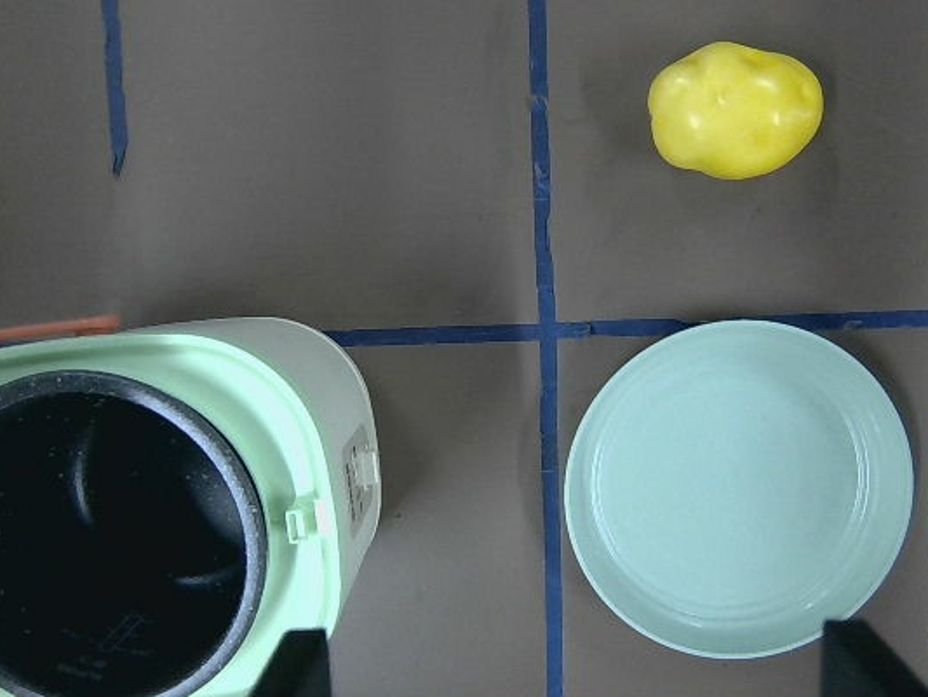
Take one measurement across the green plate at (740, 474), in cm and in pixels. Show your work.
Real size ≈ 20.3 cm
Opposite edges: (593, 583), (884, 393)
Size in the image = √((884 - 593)² + (583 - 393)²) = 348 px
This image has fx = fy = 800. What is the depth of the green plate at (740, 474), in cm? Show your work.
Distance = focal length · real size / size in the image = 800 · 20.3 / 348 = 46.7 cm
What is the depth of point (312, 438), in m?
0.32
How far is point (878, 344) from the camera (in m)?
0.48
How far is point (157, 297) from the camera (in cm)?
48.1
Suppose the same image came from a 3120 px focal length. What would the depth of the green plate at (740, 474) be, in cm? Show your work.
Distance = focal length · real size / size in the image = 3120 · 20.3 / 348 = 182.0 cm
